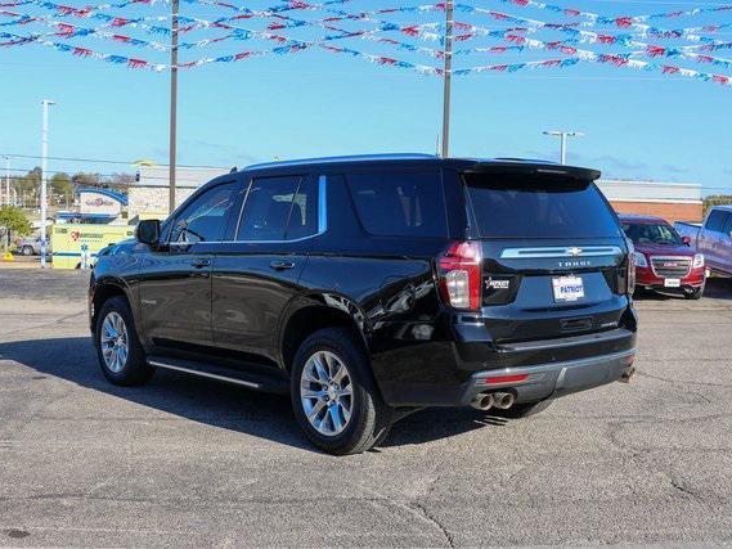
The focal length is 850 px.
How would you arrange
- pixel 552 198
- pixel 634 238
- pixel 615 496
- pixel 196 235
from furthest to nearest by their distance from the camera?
pixel 634 238 → pixel 196 235 → pixel 552 198 → pixel 615 496

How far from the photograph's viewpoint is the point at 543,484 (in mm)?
5030

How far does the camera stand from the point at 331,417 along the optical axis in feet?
18.5

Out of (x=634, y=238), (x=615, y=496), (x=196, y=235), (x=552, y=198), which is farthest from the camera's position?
(x=634, y=238)

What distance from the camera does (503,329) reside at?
16.6 feet

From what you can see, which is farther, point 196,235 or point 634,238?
point 634,238

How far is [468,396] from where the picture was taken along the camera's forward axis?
5.02 m

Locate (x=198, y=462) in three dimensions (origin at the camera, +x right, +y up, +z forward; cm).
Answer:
(-108, -121, 546)

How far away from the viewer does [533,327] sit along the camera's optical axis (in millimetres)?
5187

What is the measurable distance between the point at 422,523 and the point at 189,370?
2.98 meters

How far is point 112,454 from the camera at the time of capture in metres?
5.64

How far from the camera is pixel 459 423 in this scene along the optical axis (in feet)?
21.2

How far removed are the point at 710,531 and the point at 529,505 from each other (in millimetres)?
930

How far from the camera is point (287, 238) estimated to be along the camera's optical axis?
607 cm

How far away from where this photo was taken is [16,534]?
4.26 meters

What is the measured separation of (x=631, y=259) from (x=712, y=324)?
7875 mm

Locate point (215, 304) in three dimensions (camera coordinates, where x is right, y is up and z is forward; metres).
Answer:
(-1.17, -0.23, 6.58)

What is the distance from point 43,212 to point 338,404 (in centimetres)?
5007

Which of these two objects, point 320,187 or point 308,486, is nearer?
point 308,486

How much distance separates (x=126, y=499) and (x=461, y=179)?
2721 mm

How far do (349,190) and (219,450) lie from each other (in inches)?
77.5

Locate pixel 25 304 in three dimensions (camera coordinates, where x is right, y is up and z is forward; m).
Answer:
(-6.31, -0.55, 15.74)

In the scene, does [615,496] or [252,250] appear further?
[252,250]
